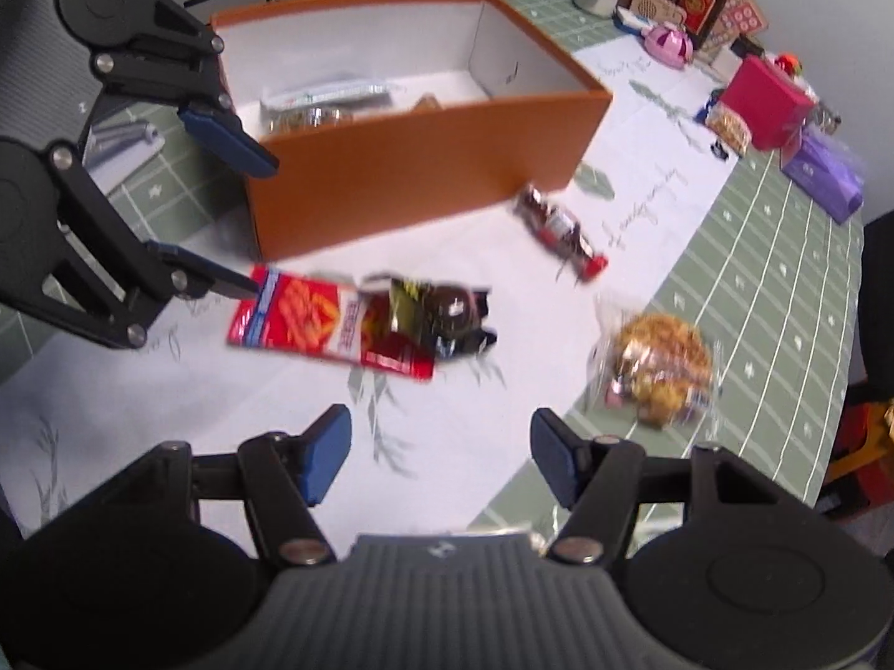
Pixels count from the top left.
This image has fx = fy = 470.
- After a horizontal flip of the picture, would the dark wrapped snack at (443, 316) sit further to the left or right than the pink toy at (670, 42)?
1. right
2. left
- 1
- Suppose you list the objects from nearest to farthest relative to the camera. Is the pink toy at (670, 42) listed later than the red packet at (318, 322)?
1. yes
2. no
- 1
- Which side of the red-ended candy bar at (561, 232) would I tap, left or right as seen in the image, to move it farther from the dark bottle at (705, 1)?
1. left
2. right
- 2
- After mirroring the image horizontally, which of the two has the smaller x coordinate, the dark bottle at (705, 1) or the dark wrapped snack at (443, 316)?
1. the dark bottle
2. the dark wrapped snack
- 1
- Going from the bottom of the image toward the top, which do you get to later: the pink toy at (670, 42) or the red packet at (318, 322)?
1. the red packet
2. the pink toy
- 2
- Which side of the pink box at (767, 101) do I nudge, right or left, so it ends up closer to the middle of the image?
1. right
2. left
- 1
